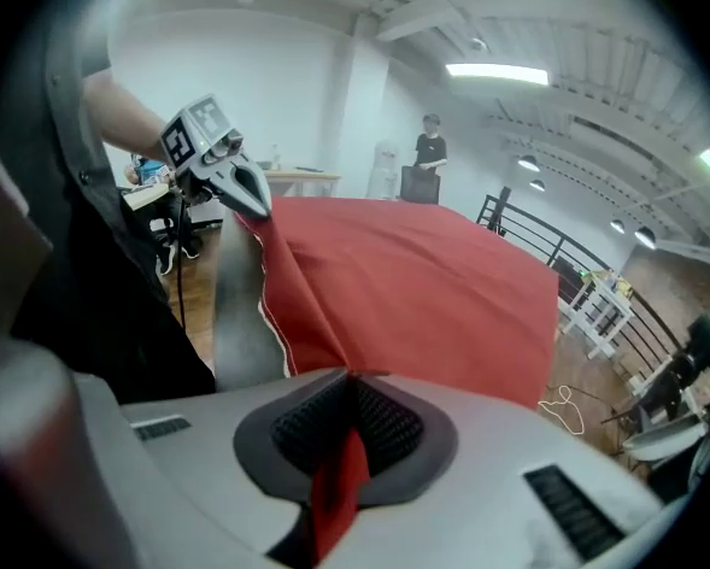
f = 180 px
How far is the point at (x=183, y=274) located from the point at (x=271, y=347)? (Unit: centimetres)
179.9 centimetres.
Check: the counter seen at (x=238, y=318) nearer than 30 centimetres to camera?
Yes.
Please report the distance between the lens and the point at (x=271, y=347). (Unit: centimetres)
19.2 centimetres.
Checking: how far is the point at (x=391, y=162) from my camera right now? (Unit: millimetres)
2502 millimetres.
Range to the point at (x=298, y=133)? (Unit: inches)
70.8 inches.
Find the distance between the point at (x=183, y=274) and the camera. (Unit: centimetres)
126.0 centimetres.
